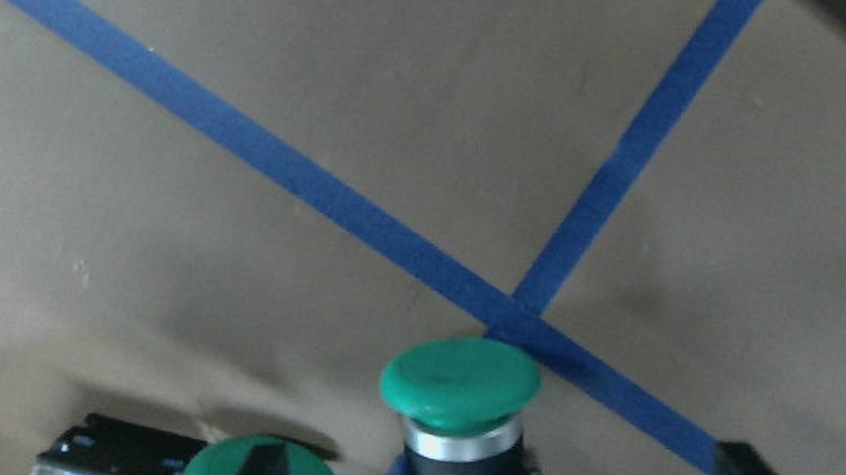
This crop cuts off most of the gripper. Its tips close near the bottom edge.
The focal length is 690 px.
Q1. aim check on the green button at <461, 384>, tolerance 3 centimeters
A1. Yes.

